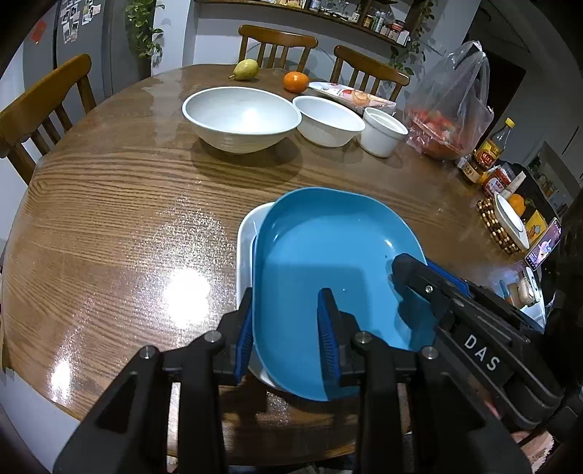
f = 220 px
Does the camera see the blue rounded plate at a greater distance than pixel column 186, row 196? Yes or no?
no
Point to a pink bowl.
not in the image
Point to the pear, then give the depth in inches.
column 246, row 69, 15.7in
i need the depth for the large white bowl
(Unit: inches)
approximately 10.6in
